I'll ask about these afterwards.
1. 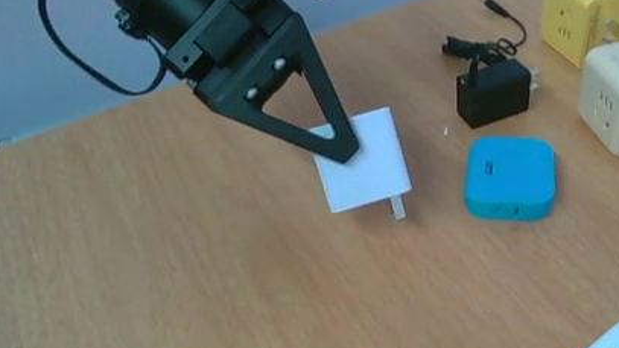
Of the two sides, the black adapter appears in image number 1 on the right.
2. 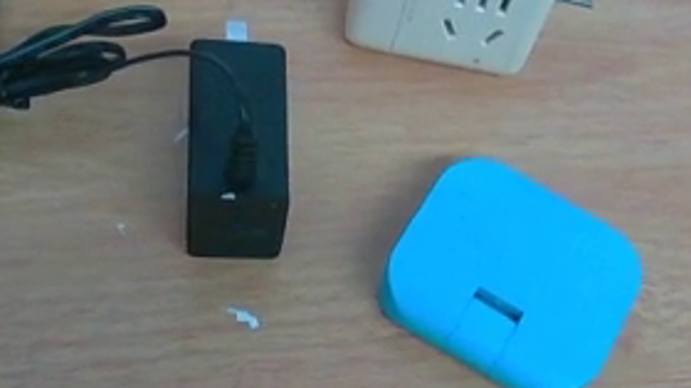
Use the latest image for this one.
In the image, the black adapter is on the left.
